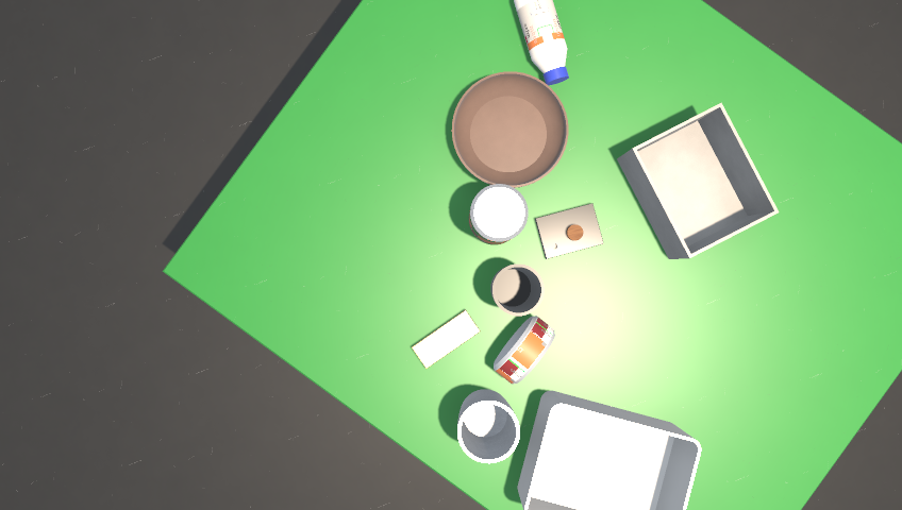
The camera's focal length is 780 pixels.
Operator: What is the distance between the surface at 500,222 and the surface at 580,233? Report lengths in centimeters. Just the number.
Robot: 14.9
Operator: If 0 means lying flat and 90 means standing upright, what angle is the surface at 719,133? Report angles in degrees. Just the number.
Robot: 90
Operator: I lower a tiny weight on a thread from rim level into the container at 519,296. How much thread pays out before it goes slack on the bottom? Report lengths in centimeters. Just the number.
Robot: 9.7
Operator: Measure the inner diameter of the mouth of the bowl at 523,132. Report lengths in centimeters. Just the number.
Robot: 13.9
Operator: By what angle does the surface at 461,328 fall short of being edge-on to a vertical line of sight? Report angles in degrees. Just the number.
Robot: 90
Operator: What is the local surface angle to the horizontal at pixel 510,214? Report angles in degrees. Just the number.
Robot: 0
